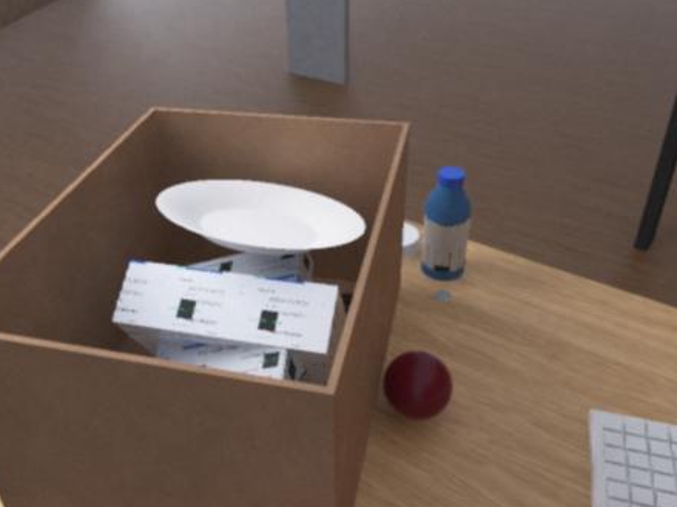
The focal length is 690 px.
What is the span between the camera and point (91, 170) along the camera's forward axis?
26.00 inches

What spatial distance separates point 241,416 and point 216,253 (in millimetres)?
462

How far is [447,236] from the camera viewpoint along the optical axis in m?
0.838

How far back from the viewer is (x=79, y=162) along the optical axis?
265.9 cm

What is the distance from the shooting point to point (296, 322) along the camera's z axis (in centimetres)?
58.6

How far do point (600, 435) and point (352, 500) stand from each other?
0.243 m

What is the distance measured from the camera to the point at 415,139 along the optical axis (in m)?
2.789

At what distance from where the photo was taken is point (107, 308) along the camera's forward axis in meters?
0.724

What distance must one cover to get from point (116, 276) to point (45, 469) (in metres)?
0.249

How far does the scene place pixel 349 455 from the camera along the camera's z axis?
1.744ft

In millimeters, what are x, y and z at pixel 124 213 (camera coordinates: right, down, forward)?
(-238, -44, 738)

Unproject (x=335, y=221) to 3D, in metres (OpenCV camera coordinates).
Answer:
(-0.005, -0.034, 0.724)

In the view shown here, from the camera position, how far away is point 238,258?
2.313 ft
